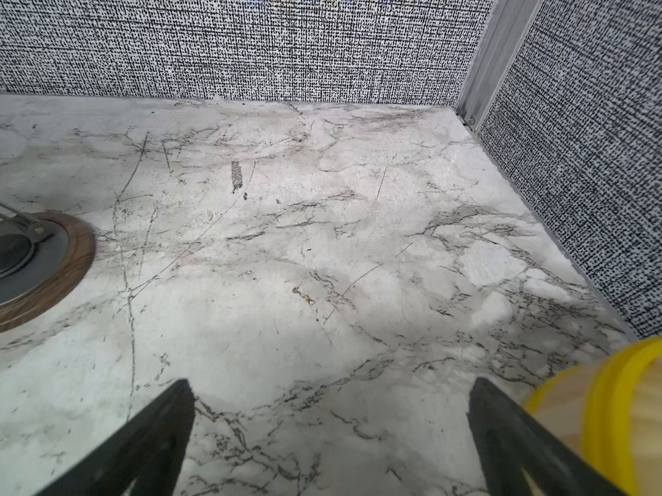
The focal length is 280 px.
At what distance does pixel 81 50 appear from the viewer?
0.338 m

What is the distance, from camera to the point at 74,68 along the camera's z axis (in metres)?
0.350

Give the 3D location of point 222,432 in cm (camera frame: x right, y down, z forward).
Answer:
(-5.7, 9.1, 14.9)

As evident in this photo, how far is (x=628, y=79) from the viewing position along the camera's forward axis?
0.252m

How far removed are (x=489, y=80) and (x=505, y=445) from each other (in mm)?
467

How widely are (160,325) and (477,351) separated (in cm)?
20.7

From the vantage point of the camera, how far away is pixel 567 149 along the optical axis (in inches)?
12.19

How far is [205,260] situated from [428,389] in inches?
6.81

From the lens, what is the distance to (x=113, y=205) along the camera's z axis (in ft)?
0.766

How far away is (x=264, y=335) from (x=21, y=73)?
471 mm

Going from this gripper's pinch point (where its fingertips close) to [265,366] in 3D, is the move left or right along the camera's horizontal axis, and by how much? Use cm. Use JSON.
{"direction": "left", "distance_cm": 3.8}

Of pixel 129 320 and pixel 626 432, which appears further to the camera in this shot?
pixel 129 320

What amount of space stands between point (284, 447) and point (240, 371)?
0.149 ft

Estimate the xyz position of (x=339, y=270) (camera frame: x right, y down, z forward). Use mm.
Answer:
(6, 16, 216)

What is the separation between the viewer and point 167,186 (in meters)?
0.253

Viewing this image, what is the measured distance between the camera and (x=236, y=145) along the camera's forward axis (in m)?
0.299

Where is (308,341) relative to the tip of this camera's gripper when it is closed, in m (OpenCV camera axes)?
(-0.013, 0.009, 0.085)

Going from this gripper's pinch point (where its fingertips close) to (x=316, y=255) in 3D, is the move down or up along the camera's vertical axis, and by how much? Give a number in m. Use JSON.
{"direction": "up", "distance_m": 0.042}

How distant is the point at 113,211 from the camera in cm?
22.9

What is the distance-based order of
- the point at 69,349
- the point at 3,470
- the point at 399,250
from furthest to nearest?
1. the point at 399,250
2. the point at 69,349
3. the point at 3,470

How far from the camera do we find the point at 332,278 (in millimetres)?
210

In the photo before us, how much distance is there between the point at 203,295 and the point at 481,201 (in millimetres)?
265

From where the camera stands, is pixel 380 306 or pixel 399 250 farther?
pixel 399 250

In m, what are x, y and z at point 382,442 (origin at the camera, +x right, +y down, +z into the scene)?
(0.028, 0.098, 0.153)

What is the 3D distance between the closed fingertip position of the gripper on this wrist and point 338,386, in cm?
7.7

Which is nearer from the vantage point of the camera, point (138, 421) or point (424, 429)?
point (138, 421)

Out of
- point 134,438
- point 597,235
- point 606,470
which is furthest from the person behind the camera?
point 597,235
